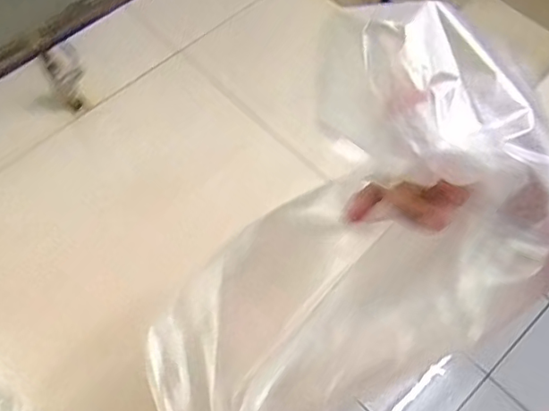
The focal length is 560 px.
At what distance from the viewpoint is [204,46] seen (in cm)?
97.9

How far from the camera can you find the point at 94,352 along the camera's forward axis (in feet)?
3.138

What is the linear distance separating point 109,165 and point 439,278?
2.527ft

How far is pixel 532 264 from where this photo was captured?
295mm

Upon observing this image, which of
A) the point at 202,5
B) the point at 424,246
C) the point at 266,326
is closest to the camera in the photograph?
the point at 424,246

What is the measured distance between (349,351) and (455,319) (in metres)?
0.071

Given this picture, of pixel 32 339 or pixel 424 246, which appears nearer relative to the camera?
pixel 424 246

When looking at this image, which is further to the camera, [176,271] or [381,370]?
[176,271]

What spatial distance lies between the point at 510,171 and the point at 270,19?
0.805 meters

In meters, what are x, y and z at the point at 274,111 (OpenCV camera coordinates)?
(-0.001, -0.158, 0.942)

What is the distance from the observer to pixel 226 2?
44.09 inches

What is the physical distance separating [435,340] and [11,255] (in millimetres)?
792

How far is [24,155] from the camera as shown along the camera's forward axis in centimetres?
92.4

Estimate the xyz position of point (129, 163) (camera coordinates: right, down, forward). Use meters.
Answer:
(-0.260, -0.074, 0.999)

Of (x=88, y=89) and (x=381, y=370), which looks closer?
(x=381, y=370)

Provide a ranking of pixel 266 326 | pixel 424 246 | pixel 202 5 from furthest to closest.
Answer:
pixel 202 5
pixel 266 326
pixel 424 246

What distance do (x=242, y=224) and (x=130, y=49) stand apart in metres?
0.364

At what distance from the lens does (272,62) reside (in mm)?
1000

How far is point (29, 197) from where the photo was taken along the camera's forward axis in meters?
0.931

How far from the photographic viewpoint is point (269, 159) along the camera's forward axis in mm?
929

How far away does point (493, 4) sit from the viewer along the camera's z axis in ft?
5.326

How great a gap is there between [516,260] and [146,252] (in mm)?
787

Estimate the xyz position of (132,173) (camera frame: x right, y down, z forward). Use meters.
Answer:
(-0.255, -0.057, 1.004)
